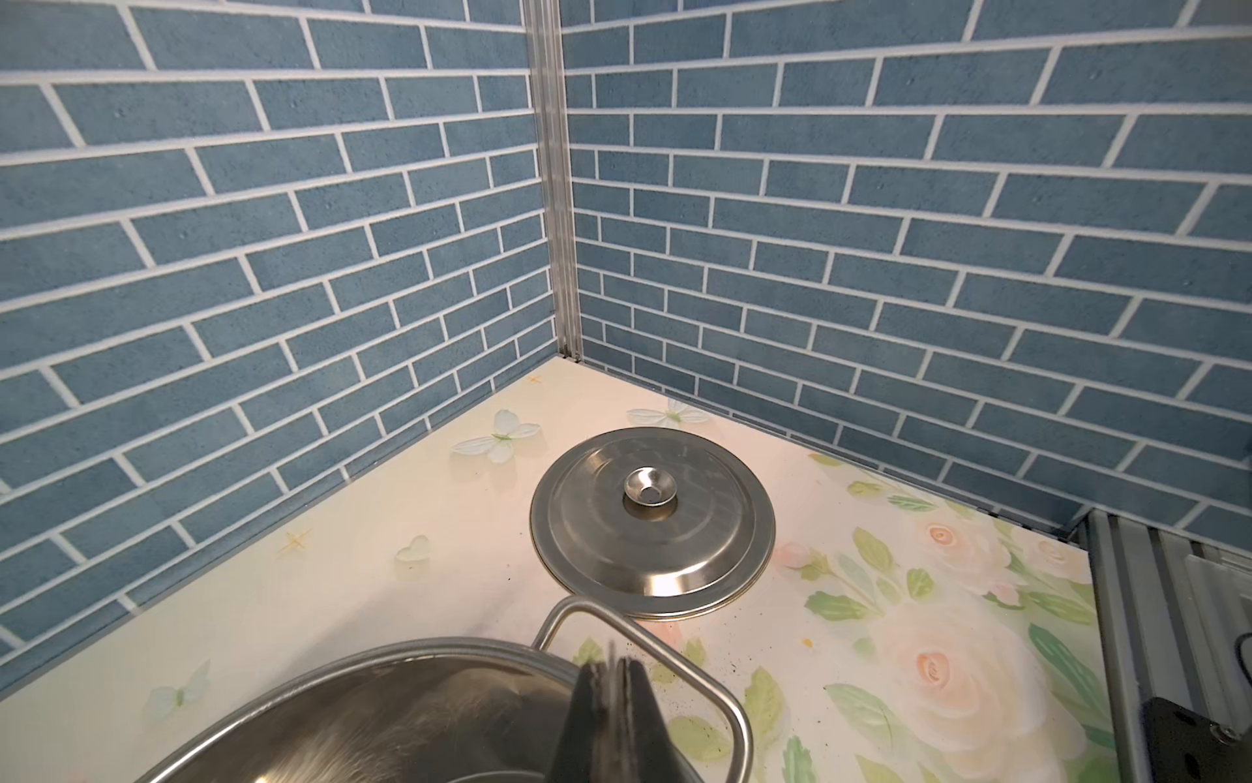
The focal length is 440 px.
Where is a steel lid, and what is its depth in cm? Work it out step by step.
Position in the image: (649, 509)
Endpoints: (542, 478), (764, 565)
Span in pixels = √((764 − 542)² + (565 − 478)²) = 238 px
Physical span ≈ 25.4 cm
Depth = focal length × physical span ÷ span in pixels = 440 × 25.4 ÷ 238 = 47.0 cm
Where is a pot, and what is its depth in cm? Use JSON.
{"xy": [362, 699], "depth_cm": 19.6}
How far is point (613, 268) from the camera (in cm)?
67.3
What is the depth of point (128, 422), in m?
0.38
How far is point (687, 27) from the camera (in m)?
0.47
